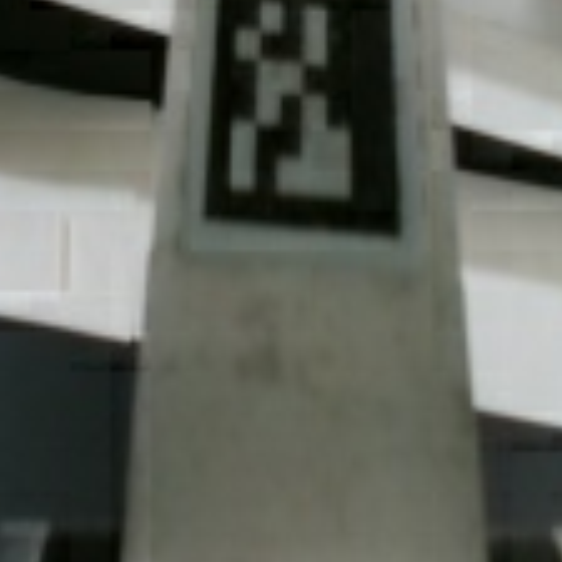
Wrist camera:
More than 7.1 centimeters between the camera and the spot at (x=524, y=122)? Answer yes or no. Yes.
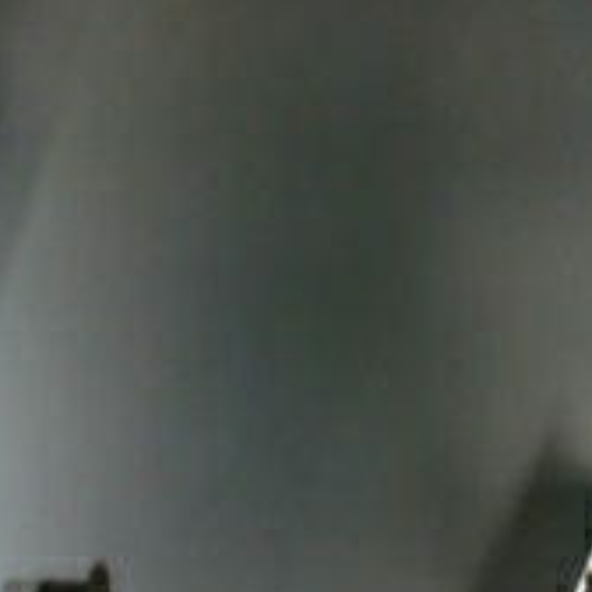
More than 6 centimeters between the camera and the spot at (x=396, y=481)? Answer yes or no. Yes.
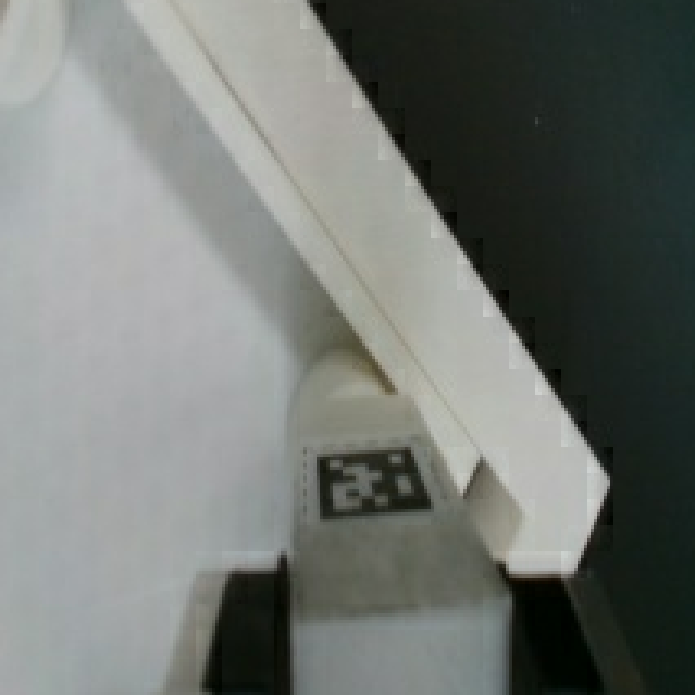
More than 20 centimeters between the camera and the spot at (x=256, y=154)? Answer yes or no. No.
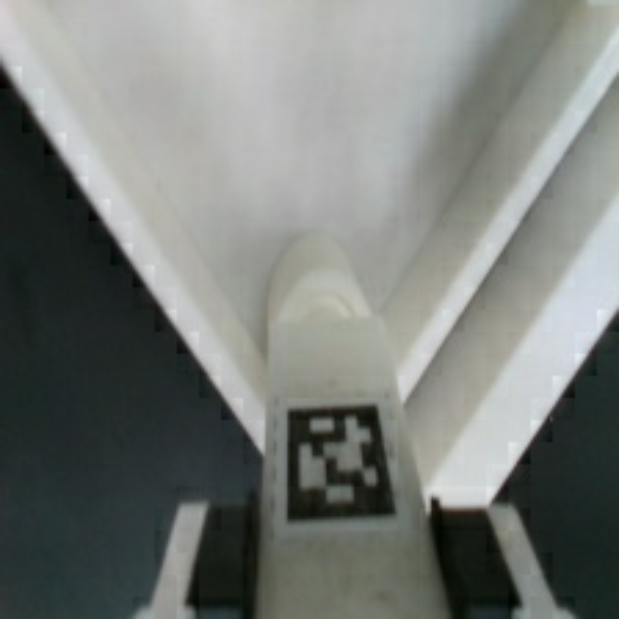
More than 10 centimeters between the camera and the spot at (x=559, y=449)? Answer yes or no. Yes.
